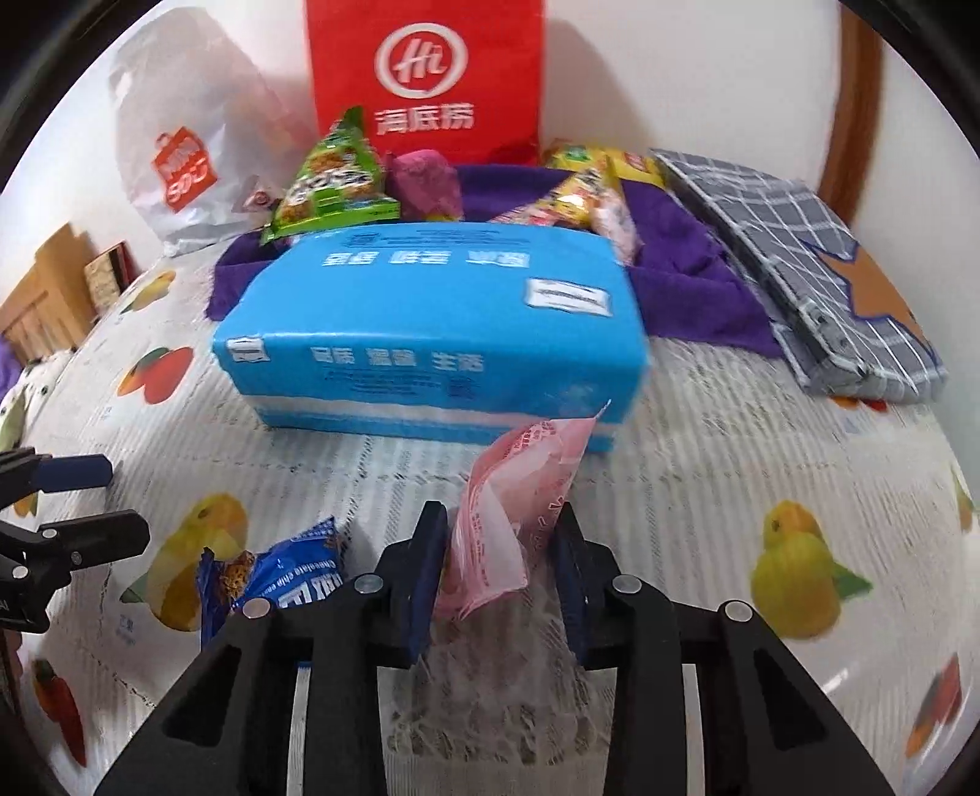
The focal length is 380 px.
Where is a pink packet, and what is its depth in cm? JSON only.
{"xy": [515, 493], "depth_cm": 9.4}
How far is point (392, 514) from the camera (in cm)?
12.9
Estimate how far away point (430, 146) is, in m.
0.295
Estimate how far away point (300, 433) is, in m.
0.150
